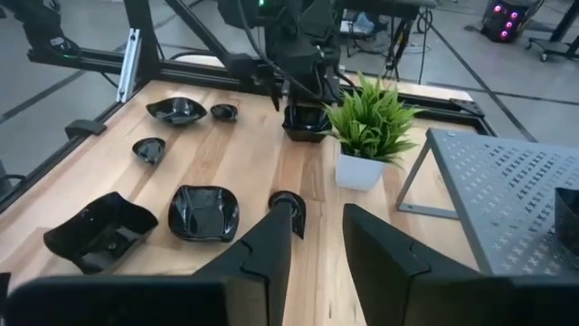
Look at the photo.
Going by the picture from the wrist, should the gripper shift up or shift down to point at the squarish glossy black mini plate @ [95, 239]?
down
Check whether the grey perforated stand @ [503, 173] sits less than 100 mm away from the jaw tips.
Nope
I want to know the distance between the gripper fingertips and the potted plant @ [371, 121]. Measure in millimeters. Roughly is fine. Just the number.
296
For the next grasp on the squarish glossy black mini plate @ [95, 239], shift left or shift right?
left
how far till the fingertips are even with the squarish glossy black mini plate @ [95, 239]
Measure in millimeters. Roughly is fine. Just the number.
189
